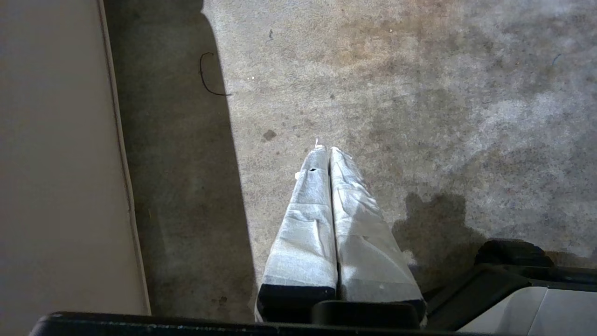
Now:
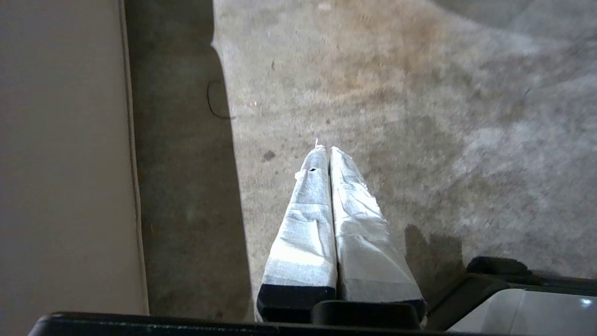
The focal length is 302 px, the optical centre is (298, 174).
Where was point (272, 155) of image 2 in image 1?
[273, 134]
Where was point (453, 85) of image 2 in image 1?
[472, 52]
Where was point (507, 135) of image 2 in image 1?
[529, 108]
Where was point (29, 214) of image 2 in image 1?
out of view
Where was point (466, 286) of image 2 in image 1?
[481, 280]
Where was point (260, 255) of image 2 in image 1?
[262, 240]
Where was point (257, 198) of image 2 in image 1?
[258, 181]
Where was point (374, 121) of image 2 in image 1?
[383, 95]
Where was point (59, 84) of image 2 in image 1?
[21, 69]
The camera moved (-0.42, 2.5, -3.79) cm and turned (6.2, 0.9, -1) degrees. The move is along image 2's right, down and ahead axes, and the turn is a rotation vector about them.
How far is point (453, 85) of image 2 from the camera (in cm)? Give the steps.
Match in image 1: (472, 52)
Lens distortion: small
With the camera's turn undone = (472, 52) rotated by (-6.2, -0.9, 1) degrees = (461, 92)
Shift in x = 461 - 453 = 8 px, too small to triangulate
Depth ≈ 61.7 cm
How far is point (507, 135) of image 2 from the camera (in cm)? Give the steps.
Match in image 1: (529, 108)
Lens distortion: small
With the camera's turn undone = (529, 108) rotated by (-6.2, -0.9, 1) degrees = (519, 146)
Shift in x = 519 - 507 = 12 px
Pixels from centre = 519 - 298 = 221 px
Depth = (focal length * move right - pixels from centre * move ahead) / shift = (302 * (-0.42) - 221 * (-3.79)) / 12 = (-126.84 - (-837.59)) / 12 = 710.75 / 12 = 59.2 cm
